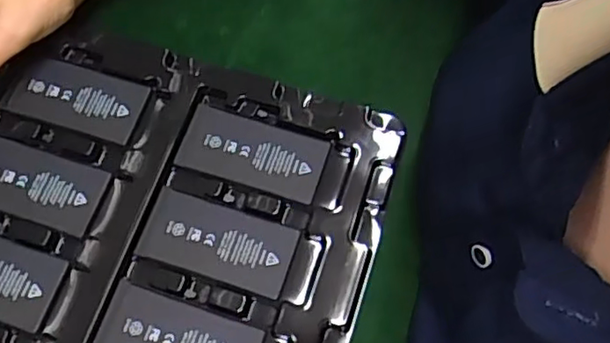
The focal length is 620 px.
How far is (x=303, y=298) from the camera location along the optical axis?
1.153ft

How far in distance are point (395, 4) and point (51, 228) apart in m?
0.263

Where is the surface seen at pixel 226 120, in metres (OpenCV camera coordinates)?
(-0.049, -0.031, 0.387)

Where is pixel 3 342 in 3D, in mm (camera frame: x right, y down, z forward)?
(-165, 93, 340)

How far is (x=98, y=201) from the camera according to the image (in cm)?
37.1

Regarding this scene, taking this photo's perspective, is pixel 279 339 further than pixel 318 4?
No

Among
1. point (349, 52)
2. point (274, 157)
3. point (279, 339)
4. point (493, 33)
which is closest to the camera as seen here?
point (493, 33)

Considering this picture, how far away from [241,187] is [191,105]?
0.211 feet

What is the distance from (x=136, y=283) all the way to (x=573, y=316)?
235 mm

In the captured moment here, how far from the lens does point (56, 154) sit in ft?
1.235

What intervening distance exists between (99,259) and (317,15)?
0.719ft

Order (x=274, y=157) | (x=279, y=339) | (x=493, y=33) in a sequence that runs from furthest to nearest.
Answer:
(x=274, y=157), (x=279, y=339), (x=493, y=33)

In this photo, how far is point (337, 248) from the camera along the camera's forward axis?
361 millimetres

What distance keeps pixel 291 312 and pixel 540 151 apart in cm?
17.5

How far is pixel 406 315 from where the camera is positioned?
1.159 feet

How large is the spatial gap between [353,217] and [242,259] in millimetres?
69

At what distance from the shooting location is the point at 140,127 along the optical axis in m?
0.387

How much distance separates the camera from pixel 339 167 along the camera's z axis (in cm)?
37.6

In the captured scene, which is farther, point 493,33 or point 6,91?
point 6,91

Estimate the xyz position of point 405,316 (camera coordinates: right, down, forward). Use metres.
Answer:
(0.057, 0.082, 0.353)

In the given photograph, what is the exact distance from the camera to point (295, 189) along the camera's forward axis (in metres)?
0.374

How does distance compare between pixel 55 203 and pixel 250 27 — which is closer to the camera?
pixel 55 203

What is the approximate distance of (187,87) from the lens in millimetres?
396
